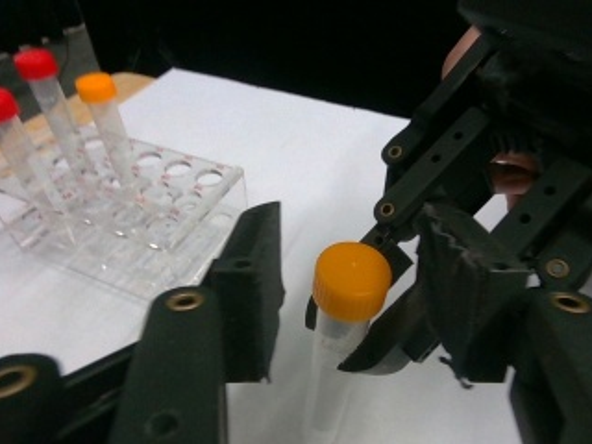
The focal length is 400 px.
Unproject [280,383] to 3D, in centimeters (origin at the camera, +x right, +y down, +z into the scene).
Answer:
(-0.9, 9.5, 23.6)

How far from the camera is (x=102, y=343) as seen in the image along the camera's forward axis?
0.837ft

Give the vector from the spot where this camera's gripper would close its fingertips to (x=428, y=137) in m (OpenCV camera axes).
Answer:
(0.033, -0.038, 0.032)

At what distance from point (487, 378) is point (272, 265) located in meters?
0.049

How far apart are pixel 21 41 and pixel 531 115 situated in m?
2.509

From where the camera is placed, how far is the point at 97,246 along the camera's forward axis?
306 millimetres

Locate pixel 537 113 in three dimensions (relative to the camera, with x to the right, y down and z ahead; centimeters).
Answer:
(7.3, -3.3, 11.7)

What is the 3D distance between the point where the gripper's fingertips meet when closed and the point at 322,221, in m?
0.221

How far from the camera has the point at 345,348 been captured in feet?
0.395

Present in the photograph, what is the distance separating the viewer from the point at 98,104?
24.8cm

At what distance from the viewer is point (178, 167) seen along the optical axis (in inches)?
10.91

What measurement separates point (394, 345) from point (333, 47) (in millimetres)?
818

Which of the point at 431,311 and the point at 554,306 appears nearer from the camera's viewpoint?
the point at 554,306

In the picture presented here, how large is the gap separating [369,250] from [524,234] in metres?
0.043

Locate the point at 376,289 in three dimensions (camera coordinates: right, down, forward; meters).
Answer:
(0.021, 0.018, 0.105)

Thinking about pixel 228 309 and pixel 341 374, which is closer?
pixel 228 309

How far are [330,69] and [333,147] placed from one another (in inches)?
20.54

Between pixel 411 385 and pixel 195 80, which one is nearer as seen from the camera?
pixel 411 385

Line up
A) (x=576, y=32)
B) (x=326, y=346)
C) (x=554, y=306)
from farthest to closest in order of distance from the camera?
(x=326, y=346) → (x=576, y=32) → (x=554, y=306)

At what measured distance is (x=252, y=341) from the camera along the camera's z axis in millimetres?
80

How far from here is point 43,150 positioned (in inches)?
11.13

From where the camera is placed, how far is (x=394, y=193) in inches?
5.55

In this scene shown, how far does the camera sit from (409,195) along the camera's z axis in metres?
0.138

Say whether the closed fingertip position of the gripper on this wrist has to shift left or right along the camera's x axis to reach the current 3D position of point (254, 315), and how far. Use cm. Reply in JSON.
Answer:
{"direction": "left", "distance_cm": 2.3}

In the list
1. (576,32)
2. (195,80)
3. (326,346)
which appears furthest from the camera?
(195,80)

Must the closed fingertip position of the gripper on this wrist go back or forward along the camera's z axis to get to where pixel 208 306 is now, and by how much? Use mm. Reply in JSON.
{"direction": "back", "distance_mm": 41}

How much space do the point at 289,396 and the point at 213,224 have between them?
121 mm
